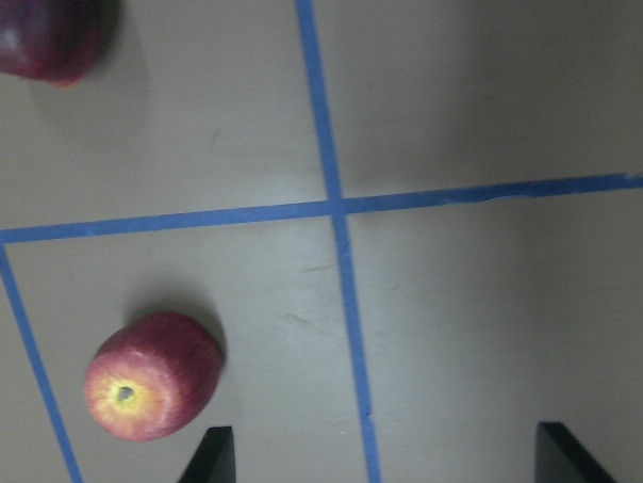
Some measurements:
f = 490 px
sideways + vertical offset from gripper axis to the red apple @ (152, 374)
It's 127 millimeters to the left and 27 millimeters down in the gripper's frame.
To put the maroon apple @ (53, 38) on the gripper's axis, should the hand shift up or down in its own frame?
Move the gripper up.
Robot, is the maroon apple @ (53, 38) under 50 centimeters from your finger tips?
Yes
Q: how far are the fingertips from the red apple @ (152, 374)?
That's about 185 millimeters.
